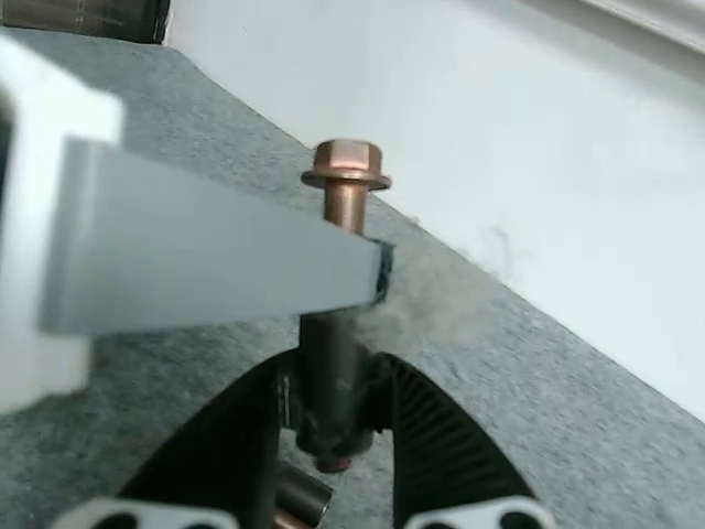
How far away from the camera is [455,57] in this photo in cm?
45.9

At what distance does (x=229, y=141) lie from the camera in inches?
20.58

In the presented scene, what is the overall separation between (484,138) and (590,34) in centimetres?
11.6

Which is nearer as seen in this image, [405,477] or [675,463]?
[405,477]

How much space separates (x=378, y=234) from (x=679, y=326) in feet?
0.872

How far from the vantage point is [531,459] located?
30.2 centimetres

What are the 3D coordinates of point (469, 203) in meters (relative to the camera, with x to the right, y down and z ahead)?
(0.101, -0.060, 0.485)

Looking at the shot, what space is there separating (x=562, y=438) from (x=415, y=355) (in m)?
0.109

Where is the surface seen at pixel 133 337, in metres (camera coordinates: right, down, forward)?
(-0.123, 0.039, 0.264)

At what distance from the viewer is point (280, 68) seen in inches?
22.78

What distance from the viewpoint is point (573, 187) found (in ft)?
1.409

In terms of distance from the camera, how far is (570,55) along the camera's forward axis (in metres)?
0.407

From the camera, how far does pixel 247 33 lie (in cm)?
59.4

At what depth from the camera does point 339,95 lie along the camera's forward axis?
541 mm

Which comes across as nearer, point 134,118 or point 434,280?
point 434,280

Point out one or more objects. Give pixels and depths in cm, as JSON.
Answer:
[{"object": "dark sleeve", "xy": [325, 423], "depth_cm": 11.0}]

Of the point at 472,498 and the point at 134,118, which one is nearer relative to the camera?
the point at 472,498

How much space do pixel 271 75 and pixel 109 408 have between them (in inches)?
18.26
